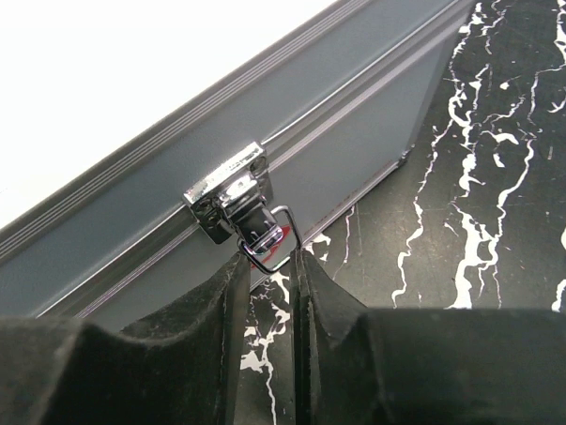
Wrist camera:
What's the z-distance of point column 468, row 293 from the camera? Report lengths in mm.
214

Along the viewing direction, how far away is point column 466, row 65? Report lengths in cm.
28.3

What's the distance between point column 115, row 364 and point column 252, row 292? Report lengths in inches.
7.6

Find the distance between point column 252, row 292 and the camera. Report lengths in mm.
227

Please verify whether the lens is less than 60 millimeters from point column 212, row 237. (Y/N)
N

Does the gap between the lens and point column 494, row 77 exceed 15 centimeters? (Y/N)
Y

